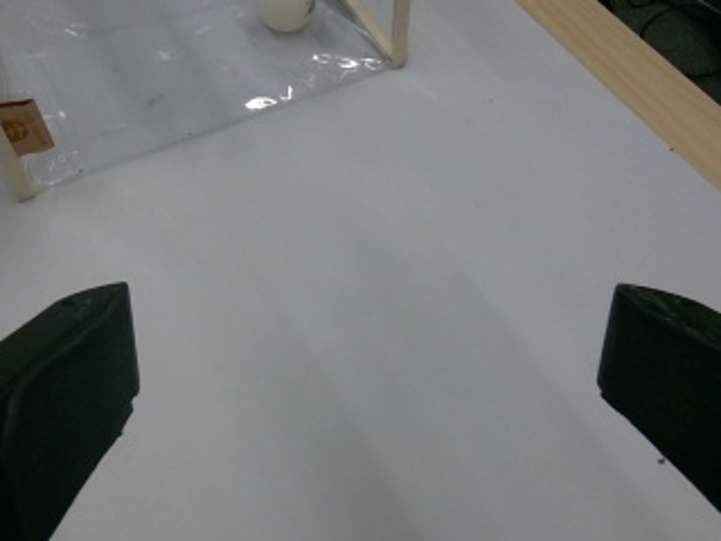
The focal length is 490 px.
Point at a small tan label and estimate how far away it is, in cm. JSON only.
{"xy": [19, 116], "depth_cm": 22.0}
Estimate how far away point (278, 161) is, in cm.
28.5
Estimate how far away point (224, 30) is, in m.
0.332
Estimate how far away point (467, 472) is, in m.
0.216
